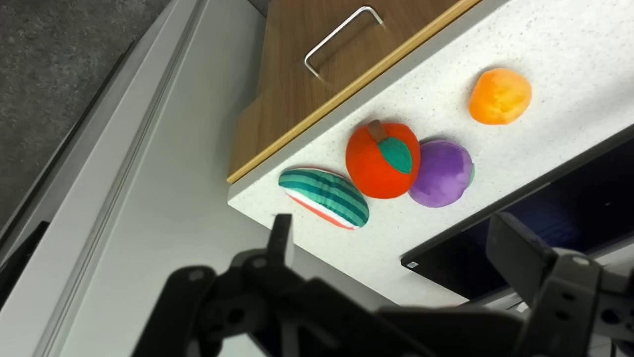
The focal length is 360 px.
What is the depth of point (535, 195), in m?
0.470
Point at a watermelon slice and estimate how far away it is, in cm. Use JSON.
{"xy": [325, 197], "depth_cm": 43.6}
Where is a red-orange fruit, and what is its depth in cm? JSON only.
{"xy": [381, 171], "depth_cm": 35.5}
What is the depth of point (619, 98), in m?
0.380
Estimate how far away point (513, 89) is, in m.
0.331
